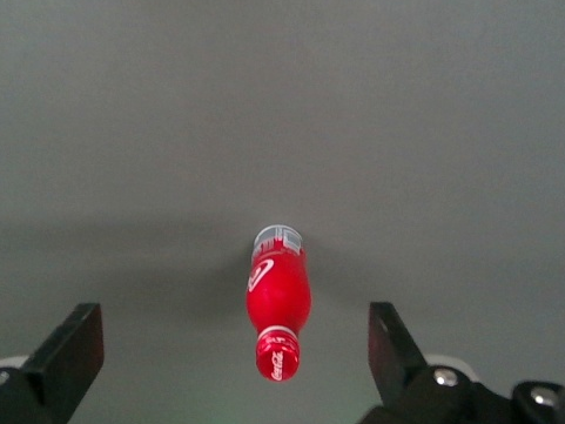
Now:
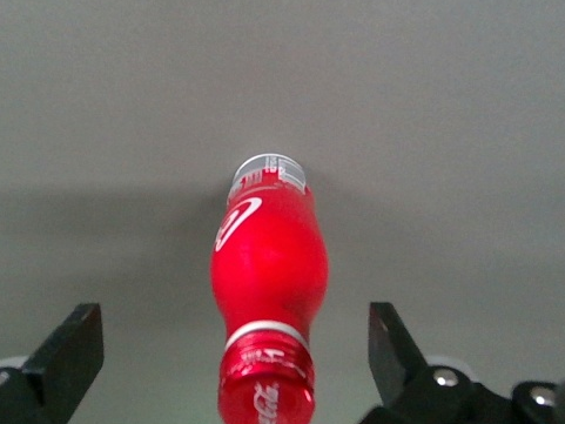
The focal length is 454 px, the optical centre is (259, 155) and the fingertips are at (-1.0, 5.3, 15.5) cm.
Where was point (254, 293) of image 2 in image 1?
[270, 313]
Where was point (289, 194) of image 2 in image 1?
[289, 256]
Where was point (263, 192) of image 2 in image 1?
[274, 255]
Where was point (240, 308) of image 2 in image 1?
[263, 320]
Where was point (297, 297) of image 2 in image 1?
[291, 317]
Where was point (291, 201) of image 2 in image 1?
[291, 260]
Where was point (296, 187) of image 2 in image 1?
[294, 250]
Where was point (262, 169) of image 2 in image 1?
[273, 238]
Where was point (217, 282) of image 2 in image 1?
[251, 308]
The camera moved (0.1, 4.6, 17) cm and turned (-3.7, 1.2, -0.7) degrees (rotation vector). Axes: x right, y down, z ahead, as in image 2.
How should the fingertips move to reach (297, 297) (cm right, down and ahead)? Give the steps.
In image 1: (291, 317)
Lens distortion: small, but the shift is too small to rely on once the turn is undone
Depth ≈ 16.6 cm
Right of the camera = (x − centre x) × depth / focal length = (297 − 259) × 16.6 / 454 = 1.4 cm
Down from the camera = (y − centre y) × depth / focal length = (297 − 155) × 16.6 / 454 = 5.2 cm
From the fingertips = (right, down, depth) − fingertips = (1.4, 5.2, 16.6) − (-1.0, 5.3, 15.5) = (2.4, -0.1, 1.1) cm
Between the fingers? maybe
